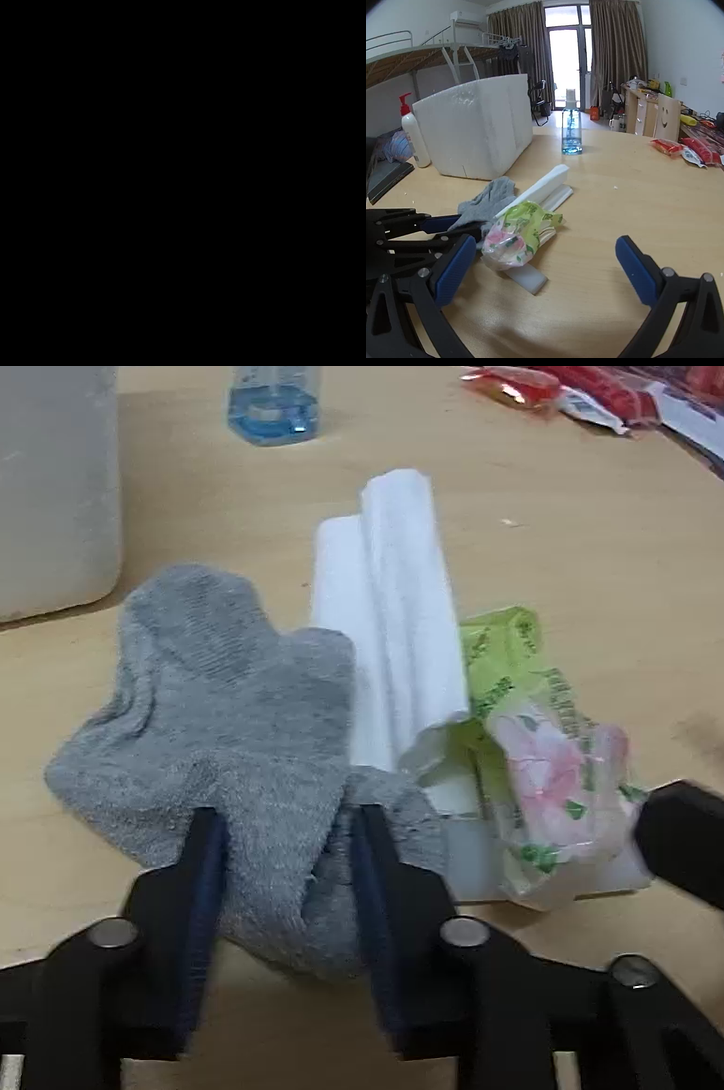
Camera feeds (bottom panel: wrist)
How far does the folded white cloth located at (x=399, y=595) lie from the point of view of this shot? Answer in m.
0.158 metres
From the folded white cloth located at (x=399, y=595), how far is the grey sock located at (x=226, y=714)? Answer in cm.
5.8 centimetres
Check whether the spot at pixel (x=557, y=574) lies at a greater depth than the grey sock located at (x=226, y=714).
yes
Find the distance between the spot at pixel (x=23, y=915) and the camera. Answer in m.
0.113 metres
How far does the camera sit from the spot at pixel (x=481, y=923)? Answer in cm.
8.5 centimetres
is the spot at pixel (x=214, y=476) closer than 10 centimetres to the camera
no
